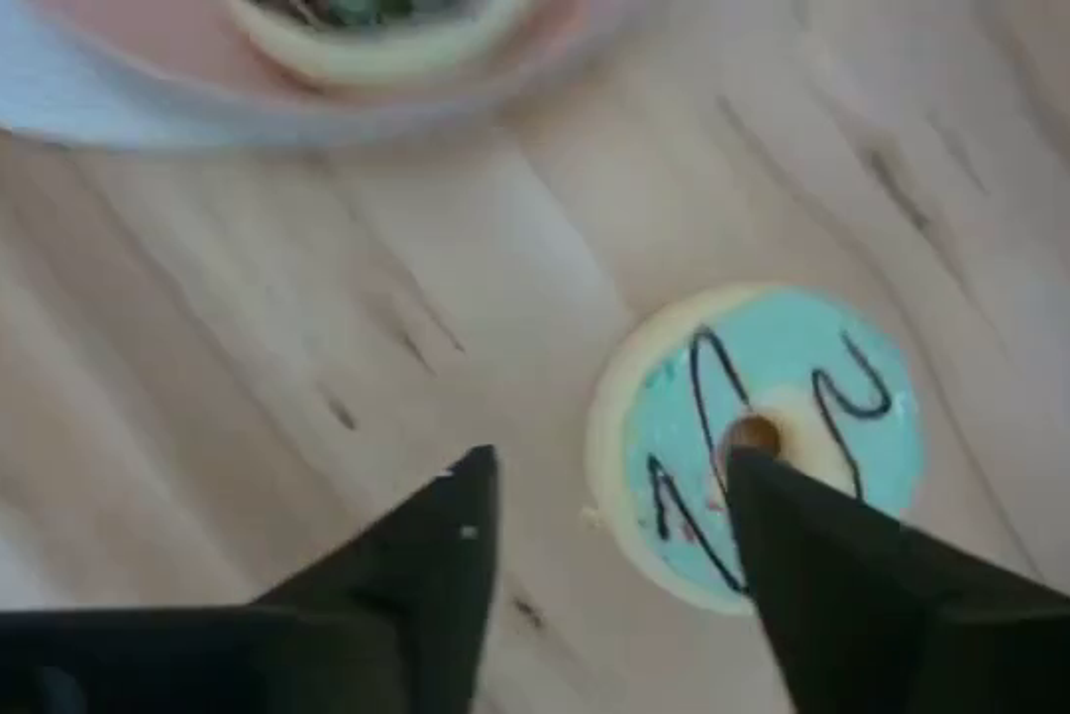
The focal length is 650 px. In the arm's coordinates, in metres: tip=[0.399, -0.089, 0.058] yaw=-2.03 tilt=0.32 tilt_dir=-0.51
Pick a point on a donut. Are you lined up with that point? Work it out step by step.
Donut: at (755, 365)
Spot straight below the gripper: (587, 419)
Error right in the picture ≈ 0.038 m
Error up in the picture ≈ 0.016 m
Picture right, in the arm's axes = (cos(yaw), sin(yaw)) = (cos(-2.03), sin(-2.03)) = (-0.443, -0.896)
Picture up, in the arm's axes = (-sin(yaw), cos(yaw)) = (0.896, -0.443)
Move = error right × picture right + error up × picture up = 0.038 × (-0.443, -0.896) + 0.016 × (0.896, -0.443) = (-0.002, -0.041) m
Goal = tip + move = (0.399, -0.089) + (-0.002, -0.041) = (0.397, -0.130) m
Distance to move = √((-0.002)² + (-0.041)²) = 0.041 m
Lined up (within 0.02 m)? 0.041 ≥ 0.02, so no
